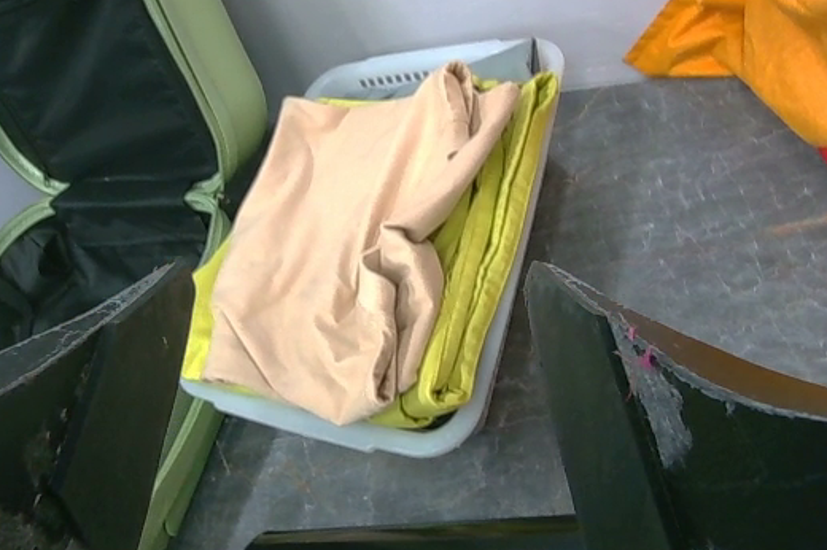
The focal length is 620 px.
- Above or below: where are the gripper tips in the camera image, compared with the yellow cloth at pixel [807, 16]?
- Below
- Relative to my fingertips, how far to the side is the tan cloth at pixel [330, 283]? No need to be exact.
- Left 1 in
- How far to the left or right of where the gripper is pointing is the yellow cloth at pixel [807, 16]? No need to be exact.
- Right 10 in
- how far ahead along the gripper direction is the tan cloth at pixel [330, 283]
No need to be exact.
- About 6 in
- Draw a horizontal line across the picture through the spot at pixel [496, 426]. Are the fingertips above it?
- Yes
